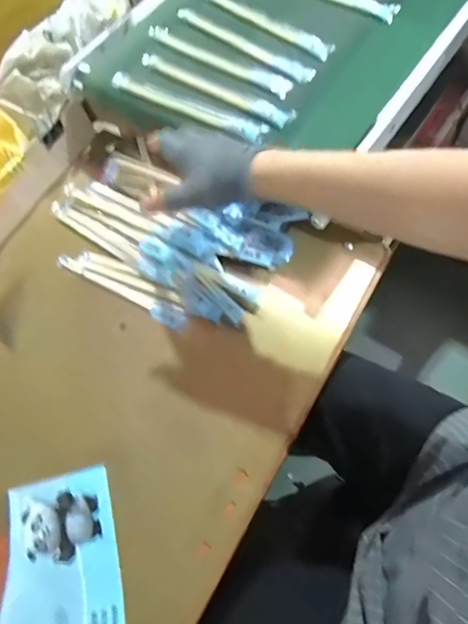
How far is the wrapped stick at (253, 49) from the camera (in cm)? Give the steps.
Opposite edges: (177, 14), (312, 79)
Actual size ≈ 20.2 cm
Size in pixels = √((312 - 177)² + (79 - 14)²) = 150 px
Focal length ≈ 430 px
Distance from the camera = focal length × actual size / size in pixels = 430 × 20.2 / 150 = 57.9 cm
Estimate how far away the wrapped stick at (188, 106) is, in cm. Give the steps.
Opposite edges: (112, 80), (263, 136)
Actual size ≈ 20.1 cm
Size in pixels = √((263 - 112)² + (136 - 80)²) = 161 px
Distance from the camera = focal length × actual size / size in pixels = 430 × 20.1 / 161 = 53.7 cm
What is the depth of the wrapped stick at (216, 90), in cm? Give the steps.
Opposite edges: (144, 54), (288, 122)
Actual size ≈ 20.3 cm
Size in pixels = √((288 - 144)² + (122 - 54)²) = 159 px
Distance from the camera = focal length × actual size / size in pixels = 430 × 20.3 / 159 = 54.9 cm
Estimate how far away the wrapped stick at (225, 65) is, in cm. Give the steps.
Opposite edges: (150, 29), (290, 91)
Actual size ≈ 20.4 cm
Size in pixels = √((290 - 150)² + (91 - 29)²) = 153 px
Distance from the camera = focal length × actual size / size in pixels = 430 × 20.4 / 153 = 57.3 cm
